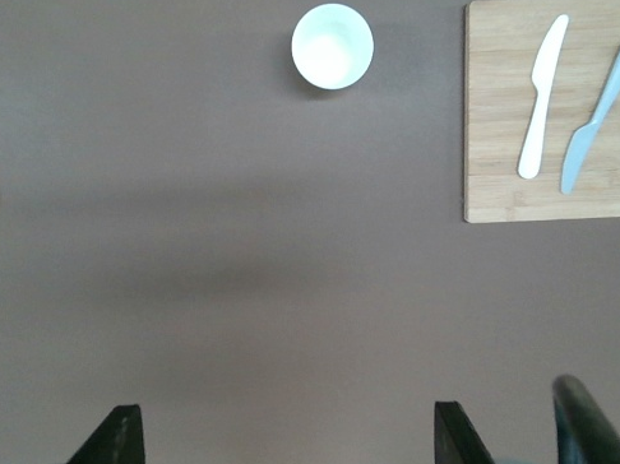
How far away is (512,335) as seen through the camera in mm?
595

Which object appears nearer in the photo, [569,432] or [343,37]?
[569,432]

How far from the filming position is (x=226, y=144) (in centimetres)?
55.9

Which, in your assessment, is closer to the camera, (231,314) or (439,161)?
(439,161)

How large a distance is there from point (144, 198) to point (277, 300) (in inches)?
7.69

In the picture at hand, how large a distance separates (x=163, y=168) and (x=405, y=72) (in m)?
0.29

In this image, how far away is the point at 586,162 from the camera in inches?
21.30

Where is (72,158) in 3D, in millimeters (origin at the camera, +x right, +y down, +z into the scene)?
(-272, -84, 567)

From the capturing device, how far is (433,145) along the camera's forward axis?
55.3 cm

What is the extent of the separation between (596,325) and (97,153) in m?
0.62

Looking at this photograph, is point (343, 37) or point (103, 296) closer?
point (343, 37)

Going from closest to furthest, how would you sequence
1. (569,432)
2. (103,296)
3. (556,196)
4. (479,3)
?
(569,432) → (479,3) → (556,196) → (103,296)

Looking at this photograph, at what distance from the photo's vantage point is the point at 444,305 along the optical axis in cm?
59.0

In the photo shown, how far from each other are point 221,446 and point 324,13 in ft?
1.75

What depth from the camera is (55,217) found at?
0.58 m

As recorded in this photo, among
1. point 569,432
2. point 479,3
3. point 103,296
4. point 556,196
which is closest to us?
point 569,432

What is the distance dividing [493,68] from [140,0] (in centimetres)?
38.6

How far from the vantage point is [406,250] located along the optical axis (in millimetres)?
578

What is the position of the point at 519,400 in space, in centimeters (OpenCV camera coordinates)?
(26.4, 21.3, 61.3)

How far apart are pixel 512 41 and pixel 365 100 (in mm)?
166

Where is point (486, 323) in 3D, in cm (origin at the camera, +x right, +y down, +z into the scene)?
(21.4, 11.1, 59.3)

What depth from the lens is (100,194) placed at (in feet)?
1.89

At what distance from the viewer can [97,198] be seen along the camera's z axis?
57.6 cm
